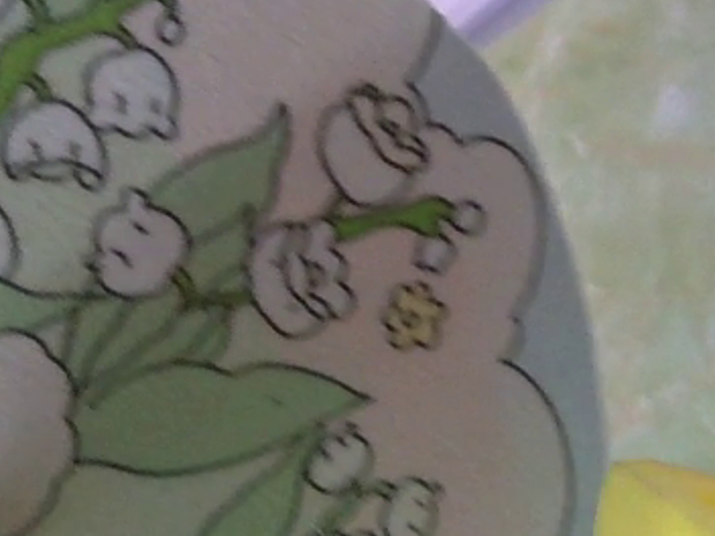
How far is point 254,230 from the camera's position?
0.10 meters

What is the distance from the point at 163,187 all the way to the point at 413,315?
3.6 centimetres

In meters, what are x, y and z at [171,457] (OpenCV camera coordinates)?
(-0.023, 0.023, 0.097)

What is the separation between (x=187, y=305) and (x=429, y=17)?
47mm

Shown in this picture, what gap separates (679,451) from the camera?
0.836ft

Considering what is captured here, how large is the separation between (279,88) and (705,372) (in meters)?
0.20

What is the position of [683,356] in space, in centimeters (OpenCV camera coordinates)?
(10.1, 2.7, 26.1)

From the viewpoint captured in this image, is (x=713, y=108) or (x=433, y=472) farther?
(x=713, y=108)

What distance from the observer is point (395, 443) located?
0.11 metres

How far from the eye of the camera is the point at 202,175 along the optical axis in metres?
0.09

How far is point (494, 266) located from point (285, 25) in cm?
4.2

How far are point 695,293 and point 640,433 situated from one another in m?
0.05

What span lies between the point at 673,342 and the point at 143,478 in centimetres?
21.2

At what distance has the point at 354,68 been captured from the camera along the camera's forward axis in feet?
0.32

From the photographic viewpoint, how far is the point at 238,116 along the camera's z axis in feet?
0.31

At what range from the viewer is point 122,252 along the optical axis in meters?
0.09

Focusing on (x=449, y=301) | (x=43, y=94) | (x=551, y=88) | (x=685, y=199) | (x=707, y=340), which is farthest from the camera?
(x=551, y=88)

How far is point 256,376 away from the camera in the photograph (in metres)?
0.10

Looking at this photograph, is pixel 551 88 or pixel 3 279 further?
pixel 551 88

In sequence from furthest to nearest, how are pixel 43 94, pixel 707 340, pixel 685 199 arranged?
pixel 685 199 > pixel 707 340 > pixel 43 94

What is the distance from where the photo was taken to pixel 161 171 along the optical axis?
0.09 meters

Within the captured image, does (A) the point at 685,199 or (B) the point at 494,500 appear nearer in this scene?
(B) the point at 494,500

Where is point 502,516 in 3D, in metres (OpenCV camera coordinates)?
(0.019, 0.034, 0.113)
